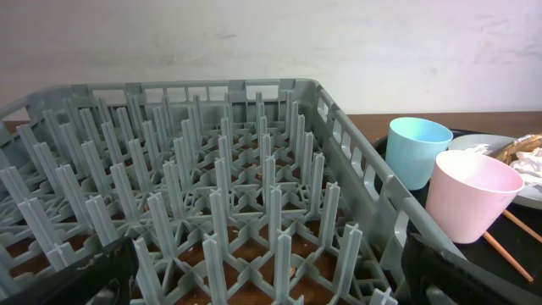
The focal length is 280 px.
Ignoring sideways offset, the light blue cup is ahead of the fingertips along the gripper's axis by 249 millimeters.
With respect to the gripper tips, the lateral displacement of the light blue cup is 174 millimeters to the right.
